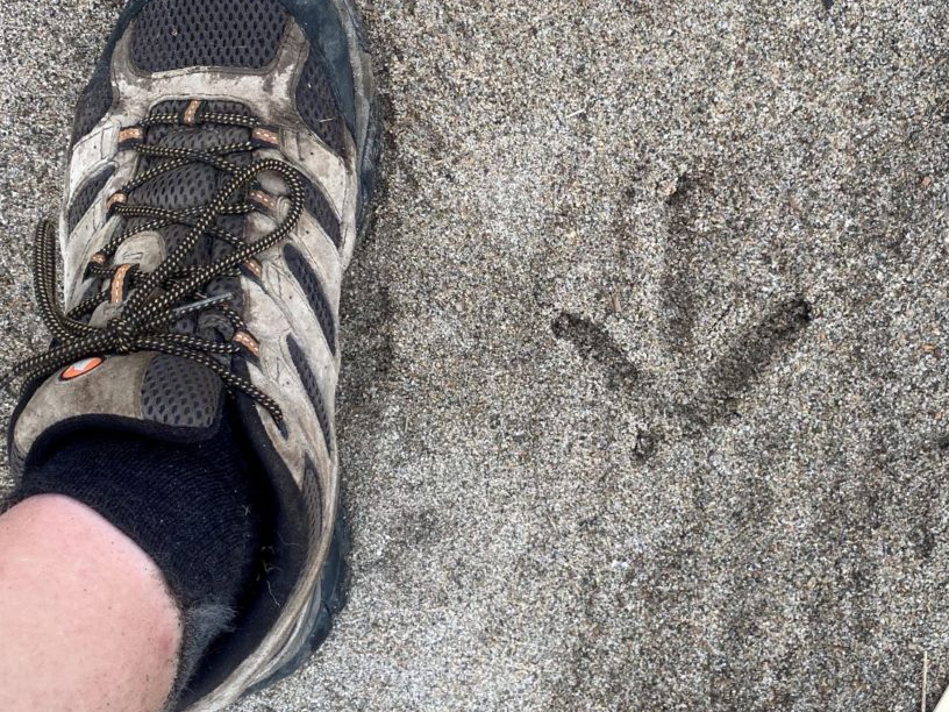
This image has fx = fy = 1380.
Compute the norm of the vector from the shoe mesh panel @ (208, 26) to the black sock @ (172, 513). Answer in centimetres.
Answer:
Straight line: 19.9 centimeters.
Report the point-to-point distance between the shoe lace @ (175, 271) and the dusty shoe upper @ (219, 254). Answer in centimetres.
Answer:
Around 2.3 centimeters, point to point.
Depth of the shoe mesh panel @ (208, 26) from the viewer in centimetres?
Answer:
It's 53.3 centimeters away.
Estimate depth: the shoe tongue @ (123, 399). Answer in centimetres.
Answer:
I'd estimate 45.4 centimeters.
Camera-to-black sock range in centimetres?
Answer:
Depth: 44.1 centimeters.
